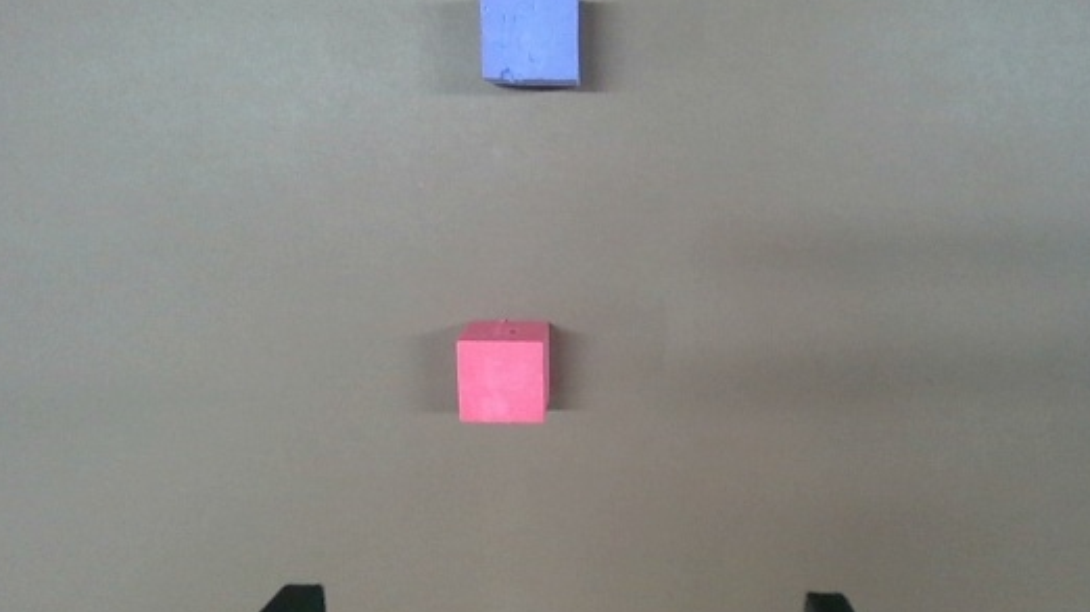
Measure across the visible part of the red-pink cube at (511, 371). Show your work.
Physical size ≈ 6.2 cm
Opposite edges: (458, 371), (548, 371)
Apparent size = 548 - 458 = 90 px
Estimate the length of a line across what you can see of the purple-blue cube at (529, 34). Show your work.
Physical size ≈ 6.0 cm
Opposite edges: (481, 34), (577, 34)
Apparent size = 577 - 481 = 96 px
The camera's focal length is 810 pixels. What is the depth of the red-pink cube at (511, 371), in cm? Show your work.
Depth = focal length × physical size / apparent size = 810 × 6.2 / 90 = 55.8 cm
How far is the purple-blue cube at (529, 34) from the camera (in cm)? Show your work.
Depth = focal length × physical size / apparent size = 810 × 6.0 / 96 = 50.6 cm
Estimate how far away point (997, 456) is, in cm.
64.6
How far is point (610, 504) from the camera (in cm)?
64.8
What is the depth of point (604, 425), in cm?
63.2
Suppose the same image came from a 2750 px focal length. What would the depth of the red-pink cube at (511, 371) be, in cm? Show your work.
Depth = focal length × physical size / apparent size = 2750 × 6.2 / 90 = 189.4 cm
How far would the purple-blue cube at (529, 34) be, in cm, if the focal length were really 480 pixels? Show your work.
Depth = focal length × physical size / apparent size = 480 × 6.0 / 96 = 30.0 cm
